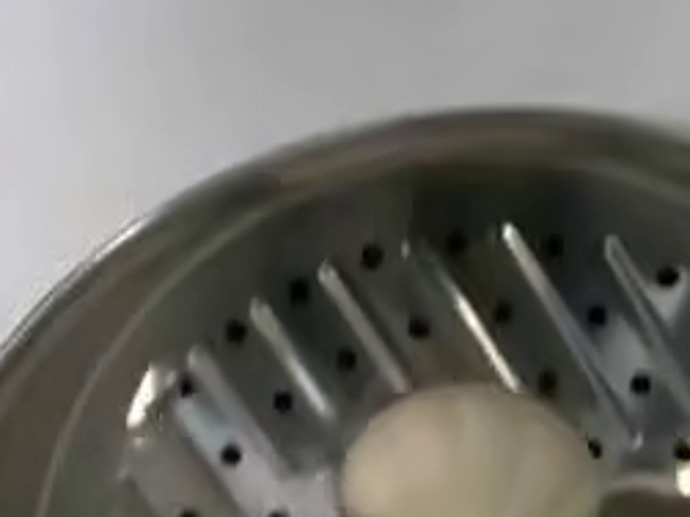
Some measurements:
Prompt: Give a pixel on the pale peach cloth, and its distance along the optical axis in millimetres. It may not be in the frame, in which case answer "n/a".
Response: n/a

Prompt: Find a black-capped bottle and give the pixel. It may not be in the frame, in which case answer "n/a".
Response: n/a

